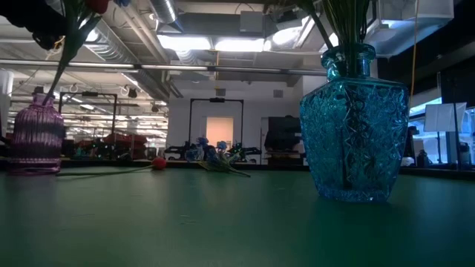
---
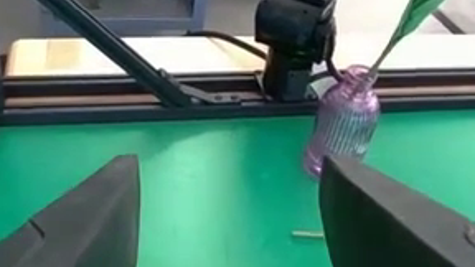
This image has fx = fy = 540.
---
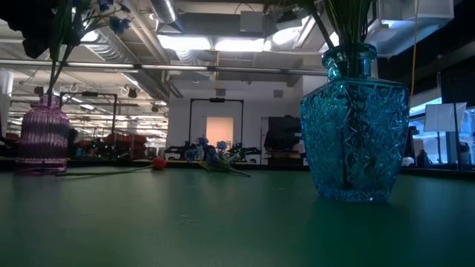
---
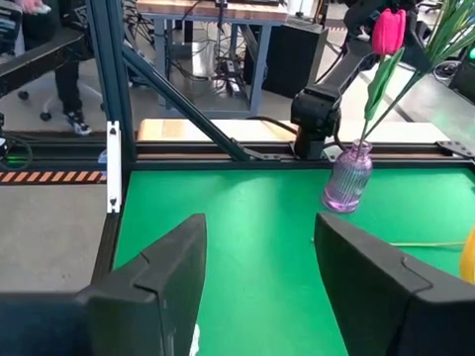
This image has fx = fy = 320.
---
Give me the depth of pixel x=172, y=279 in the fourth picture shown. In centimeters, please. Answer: 6.6 centimeters.
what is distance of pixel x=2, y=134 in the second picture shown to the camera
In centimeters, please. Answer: 57.7 centimeters.
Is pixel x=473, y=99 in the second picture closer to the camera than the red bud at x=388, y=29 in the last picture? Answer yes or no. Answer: No.
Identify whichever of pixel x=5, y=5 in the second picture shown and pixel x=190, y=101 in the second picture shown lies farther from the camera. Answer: Pixel x=5, y=5 in the second picture shown.
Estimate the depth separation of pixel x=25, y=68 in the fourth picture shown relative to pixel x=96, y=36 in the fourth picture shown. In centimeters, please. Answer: 8.2 centimeters.
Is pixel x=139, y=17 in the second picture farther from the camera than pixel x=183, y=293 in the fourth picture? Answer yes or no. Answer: Yes.
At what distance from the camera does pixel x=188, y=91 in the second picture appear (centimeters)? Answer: 63.1 centimeters.
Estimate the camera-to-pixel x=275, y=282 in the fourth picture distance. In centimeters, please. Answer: 45.1 centimeters.
